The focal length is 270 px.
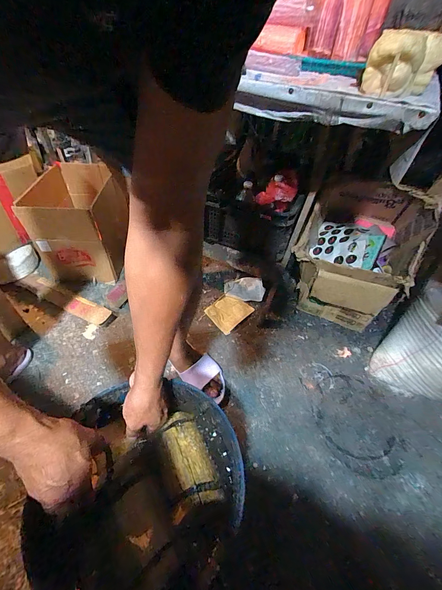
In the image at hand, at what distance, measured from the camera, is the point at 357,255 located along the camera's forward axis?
84.5cm

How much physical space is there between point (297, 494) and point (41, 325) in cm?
92.9

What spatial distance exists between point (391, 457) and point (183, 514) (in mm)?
615

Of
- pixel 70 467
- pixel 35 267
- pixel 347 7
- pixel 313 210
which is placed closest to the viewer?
pixel 70 467

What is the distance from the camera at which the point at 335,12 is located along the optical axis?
58.6cm

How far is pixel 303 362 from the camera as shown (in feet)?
2.911

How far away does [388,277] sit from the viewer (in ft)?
2.581

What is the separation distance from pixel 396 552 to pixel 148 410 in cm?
65.1

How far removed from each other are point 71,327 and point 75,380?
203 mm

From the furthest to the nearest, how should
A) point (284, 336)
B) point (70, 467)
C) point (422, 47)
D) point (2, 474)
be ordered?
point (284, 336), point (2, 474), point (422, 47), point (70, 467)

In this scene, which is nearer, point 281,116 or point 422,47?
point 422,47

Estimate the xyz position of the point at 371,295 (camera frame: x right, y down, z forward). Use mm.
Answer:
(466, 3, 822)

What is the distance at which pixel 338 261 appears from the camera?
890 millimetres

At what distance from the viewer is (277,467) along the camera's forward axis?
0.681m

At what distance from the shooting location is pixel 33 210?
0.859m

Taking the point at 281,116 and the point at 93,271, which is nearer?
the point at 281,116

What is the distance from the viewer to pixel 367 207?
1.018m

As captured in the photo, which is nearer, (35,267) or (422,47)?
(422,47)

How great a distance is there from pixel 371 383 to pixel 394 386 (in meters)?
0.063

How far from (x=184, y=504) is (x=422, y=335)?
0.849 meters

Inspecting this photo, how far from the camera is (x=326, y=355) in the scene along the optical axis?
3.002ft

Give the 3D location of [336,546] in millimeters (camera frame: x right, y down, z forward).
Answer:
(251, 546, 578)

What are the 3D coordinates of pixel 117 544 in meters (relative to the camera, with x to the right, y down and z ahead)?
(-0.153, 0.369, 0.394)
